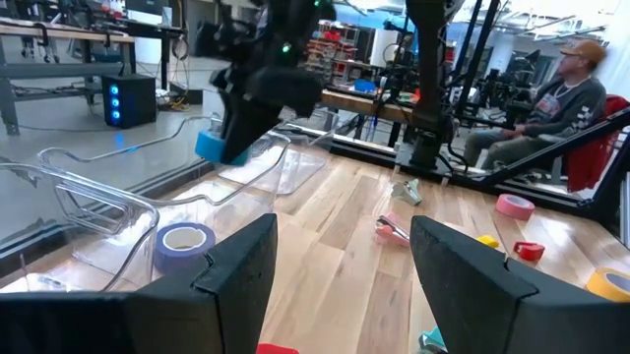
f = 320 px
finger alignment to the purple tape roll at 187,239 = 0.149 meters left, 0.120 meters down
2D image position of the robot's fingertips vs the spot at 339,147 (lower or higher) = lower
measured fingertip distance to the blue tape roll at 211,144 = 0.274 meters
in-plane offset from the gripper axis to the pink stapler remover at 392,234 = 0.096 meters right, 0.175 meters down
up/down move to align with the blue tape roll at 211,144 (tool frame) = 0.026 meters down
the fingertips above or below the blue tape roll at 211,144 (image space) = below
